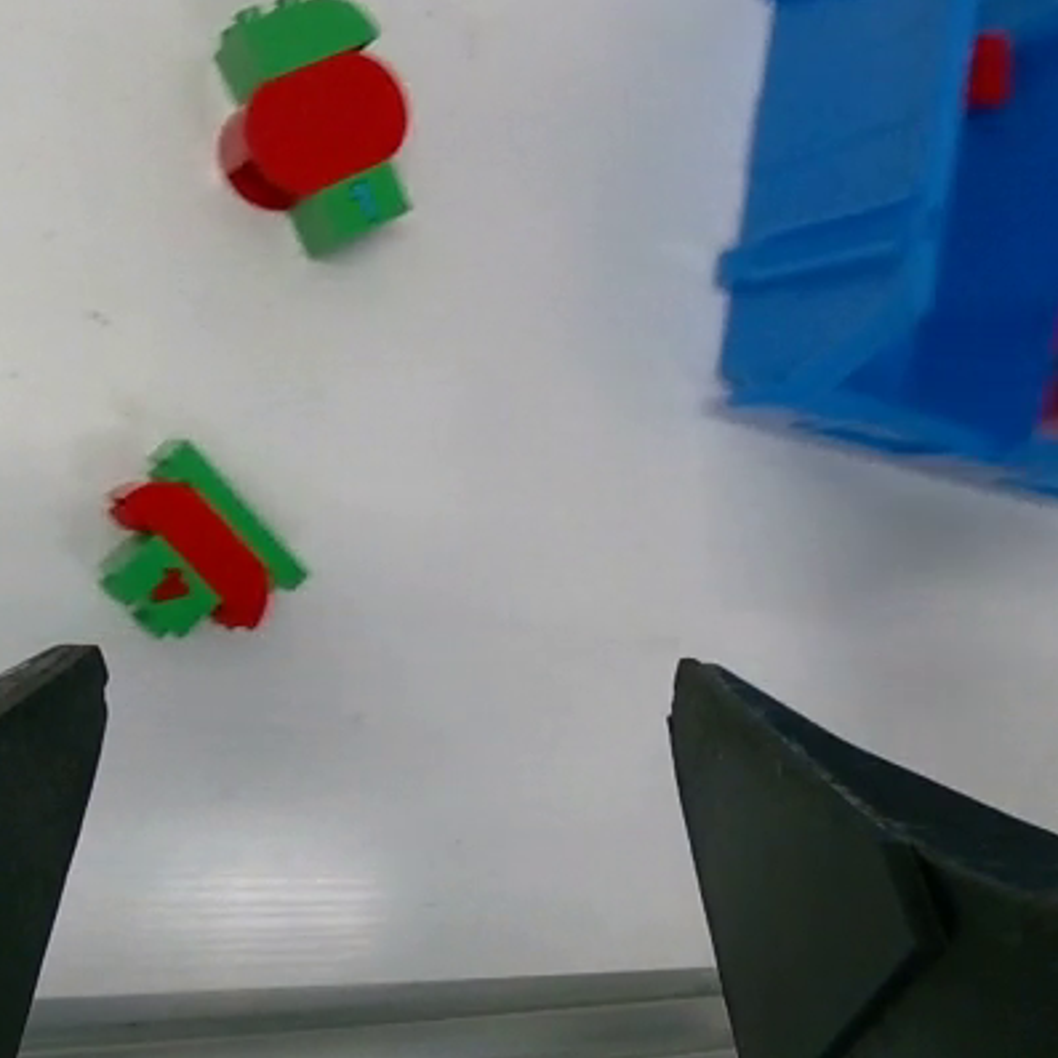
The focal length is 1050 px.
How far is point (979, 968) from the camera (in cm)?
6.8
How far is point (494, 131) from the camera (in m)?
0.420
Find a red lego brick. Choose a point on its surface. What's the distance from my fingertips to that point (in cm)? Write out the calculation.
Where the fingertips would meet: pixel (380, 678), depth ≈ 14.9 cm
Red lego brick: pixel (995, 57), depth ≈ 50.5 cm
Ahead = object depth - fingertip depth = 50.5 - 14.9 = 35.6 cm
Right of the fingertips ≈ 28.5 cm
Down from the fingertips ≈ -26.3 cm
Straight-line distance = sqrt(ahead^2 + right^2 + down^2) = sqrt(35.6^2 + 28.5^2 + (-26.3)^2) = 52.6 cm
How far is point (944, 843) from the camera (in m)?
0.081
